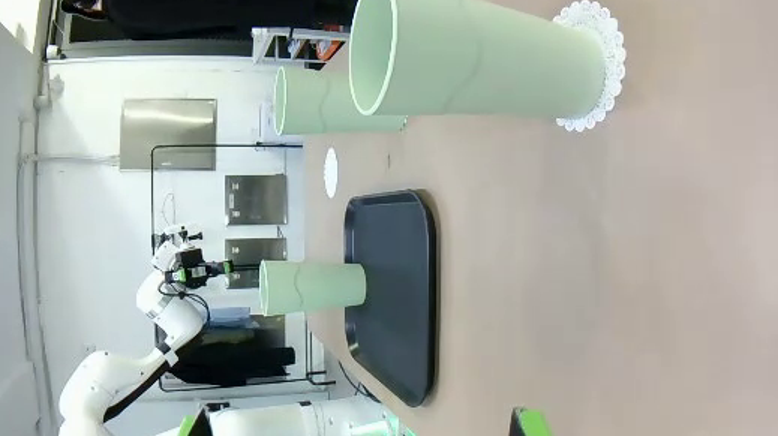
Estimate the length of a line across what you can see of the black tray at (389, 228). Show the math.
Physical size ≈ 26.3 cm
Edge pixels: (389, 194), (392, 391)
Size in the image = √((392 − 389)² + (391 − 194)²) = 197 px
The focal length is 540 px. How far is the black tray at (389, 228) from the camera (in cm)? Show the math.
Distance = focal length × physical size / size in the image = 540 × 26.3 / 197 = 72.1 cm
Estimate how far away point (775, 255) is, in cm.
21.2
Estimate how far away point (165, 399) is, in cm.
427.7
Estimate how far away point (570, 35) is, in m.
0.318
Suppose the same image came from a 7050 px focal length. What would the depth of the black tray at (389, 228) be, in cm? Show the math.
Distance = focal length × physical size / size in the image = 7050 × 26.3 / 197 = 941.2 cm
